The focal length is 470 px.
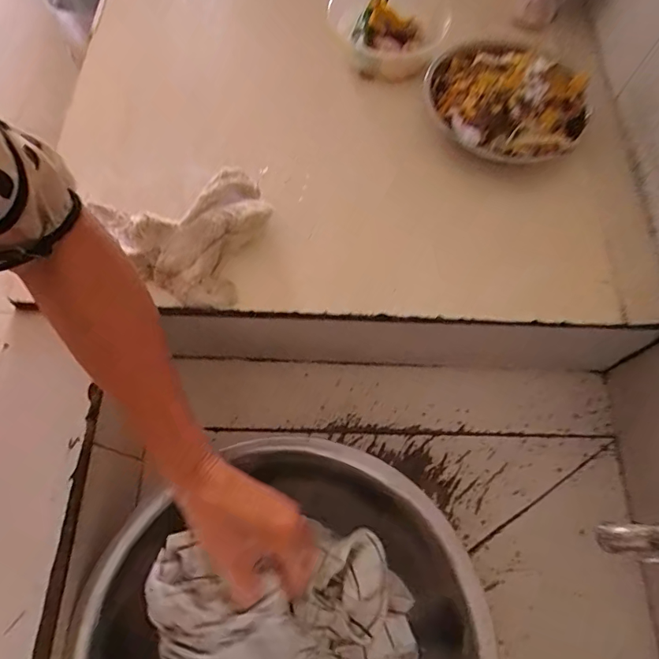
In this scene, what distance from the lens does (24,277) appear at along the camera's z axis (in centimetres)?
34.8

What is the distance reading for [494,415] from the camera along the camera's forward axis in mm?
560

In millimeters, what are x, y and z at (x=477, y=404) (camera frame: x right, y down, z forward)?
(177, 90, 563)

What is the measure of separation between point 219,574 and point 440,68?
1.977 feet

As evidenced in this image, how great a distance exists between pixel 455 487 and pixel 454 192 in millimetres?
358

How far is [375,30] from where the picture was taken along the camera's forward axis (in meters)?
0.61

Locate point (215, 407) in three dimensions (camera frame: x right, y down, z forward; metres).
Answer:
(-0.136, 0.094, 0.563)

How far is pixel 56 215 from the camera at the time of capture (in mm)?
307

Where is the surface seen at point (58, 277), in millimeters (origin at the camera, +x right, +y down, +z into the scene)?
(-194, -38, 337)

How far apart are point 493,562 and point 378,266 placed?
45.0 cm

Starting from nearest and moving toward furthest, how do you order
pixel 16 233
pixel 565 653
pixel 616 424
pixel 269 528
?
1. pixel 16 233
2. pixel 269 528
3. pixel 565 653
4. pixel 616 424

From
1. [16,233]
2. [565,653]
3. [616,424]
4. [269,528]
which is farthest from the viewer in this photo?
[616,424]

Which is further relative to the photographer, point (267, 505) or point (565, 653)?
point (565, 653)

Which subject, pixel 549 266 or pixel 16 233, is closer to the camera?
pixel 16 233

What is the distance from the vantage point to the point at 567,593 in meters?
0.49

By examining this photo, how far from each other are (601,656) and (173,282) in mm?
566

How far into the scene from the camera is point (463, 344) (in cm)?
53.2

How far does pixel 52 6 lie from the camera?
0.91 m

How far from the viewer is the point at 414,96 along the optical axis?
53.4 cm

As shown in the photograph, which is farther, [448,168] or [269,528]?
[448,168]

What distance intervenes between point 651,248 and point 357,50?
1.349ft

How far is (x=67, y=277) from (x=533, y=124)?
1.625 feet

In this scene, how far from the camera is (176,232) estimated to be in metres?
0.47
